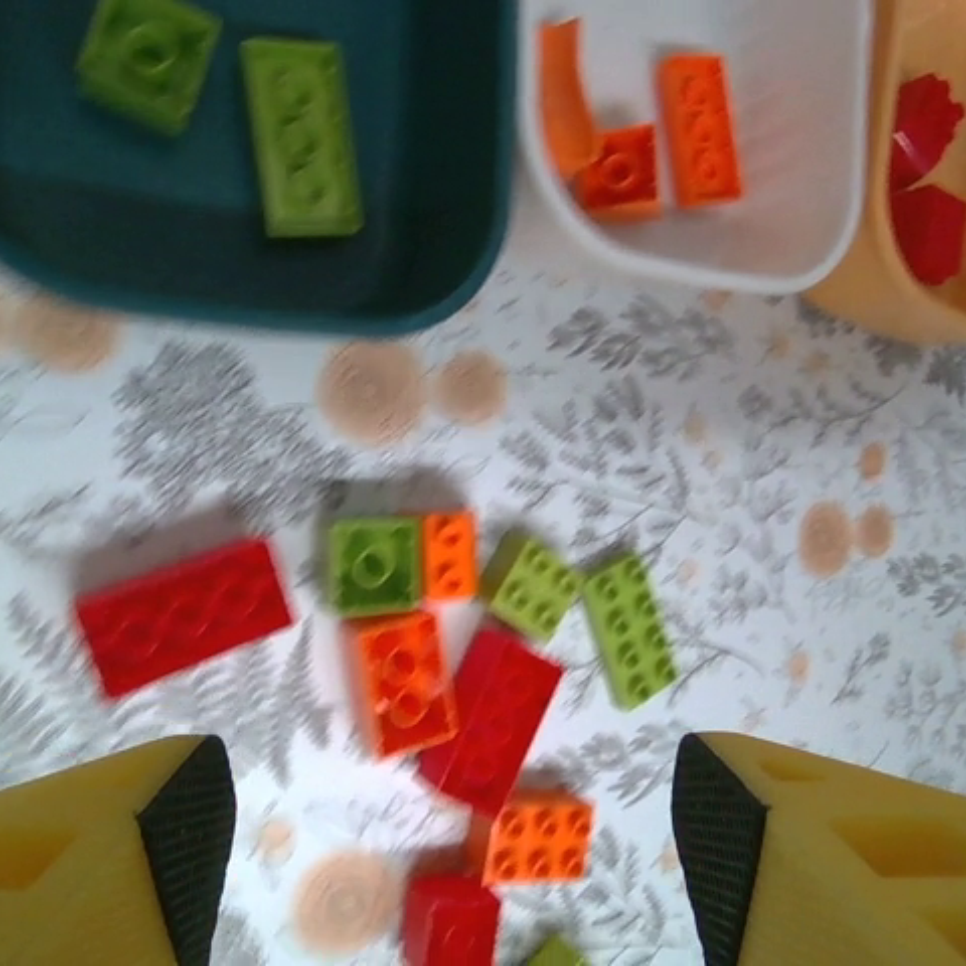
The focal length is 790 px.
If someone pokes the right side of the orange brick located at 445,532 from the camera's perspective, does it slide closer or farther with respect to the light green lego located at 620,604?
Answer:
Farther
If I drag the light green lego located at 620,604 straight toward the orange brick located at 445,532, which way does it move in the image, left or right?
Answer:
Left
If a wipe transition reveals the image starting from the right edge, is the gripper revealed after or before the orange lego located at 693,79?
Answer:
After
Compared with the spot now at the image centre, does the orange lego located at 693,79 slip out of the picture later or earlier when the camera turns left?
Answer:
Earlier
